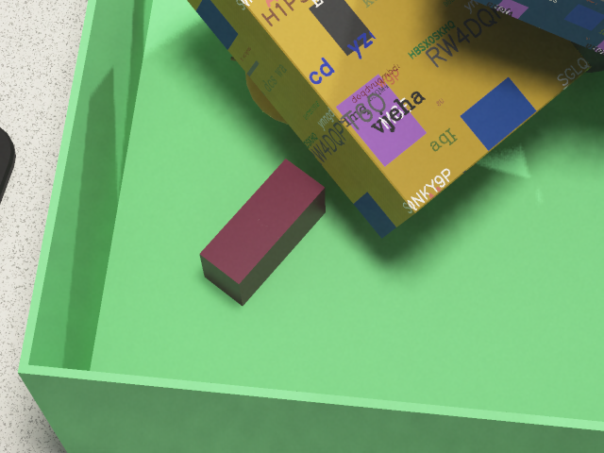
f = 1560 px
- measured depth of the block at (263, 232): 99.7 centimetres
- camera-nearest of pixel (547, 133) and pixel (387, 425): pixel (387, 425)
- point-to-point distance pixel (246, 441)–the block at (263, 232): 15.0 centimetres
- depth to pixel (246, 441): 90.9 centimetres
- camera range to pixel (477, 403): 99.1 centimetres
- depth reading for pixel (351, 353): 100.6 centimetres
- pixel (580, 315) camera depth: 101.3 centimetres
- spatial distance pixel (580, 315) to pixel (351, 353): 15.2 centimetres
